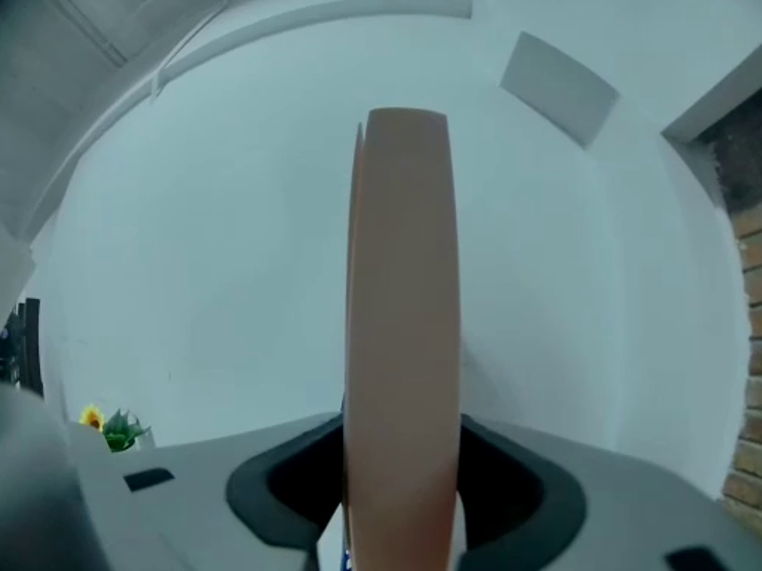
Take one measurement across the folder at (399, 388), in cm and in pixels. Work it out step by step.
Actual size ≈ 3.8 cm
Opposite edges: (345, 388), (459, 388)
Size in the image = 459 - 345 = 114 px
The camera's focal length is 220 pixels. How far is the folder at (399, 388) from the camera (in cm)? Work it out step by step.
Distance from the camera = focal length * actual size / size in the image = 220 * 3.8 / 114 = 7.3 cm
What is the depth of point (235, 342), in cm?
30.8
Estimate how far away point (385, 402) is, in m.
0.07
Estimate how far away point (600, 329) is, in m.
0.30
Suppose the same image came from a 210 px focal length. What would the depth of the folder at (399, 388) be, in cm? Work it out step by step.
Distance from the camera = focal length * actual size / size in the image = 210 * 3.8 / 114 = 7.0 cm
